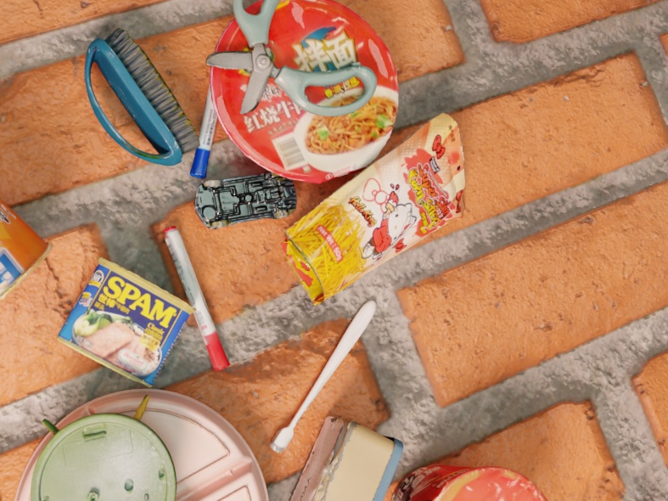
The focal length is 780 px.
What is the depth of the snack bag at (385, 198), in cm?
77.8
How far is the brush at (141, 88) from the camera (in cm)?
74.9
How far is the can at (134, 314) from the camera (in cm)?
71.4
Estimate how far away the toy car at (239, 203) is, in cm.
77.2
